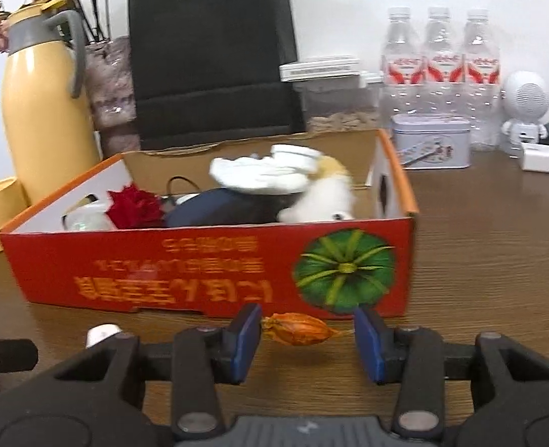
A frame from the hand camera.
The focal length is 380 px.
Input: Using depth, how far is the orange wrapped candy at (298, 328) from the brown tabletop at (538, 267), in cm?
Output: 21.0 cm
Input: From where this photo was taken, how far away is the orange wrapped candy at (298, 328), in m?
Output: 0.162 m
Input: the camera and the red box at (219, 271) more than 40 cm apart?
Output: No
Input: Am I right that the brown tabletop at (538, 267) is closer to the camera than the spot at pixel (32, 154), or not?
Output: Yes
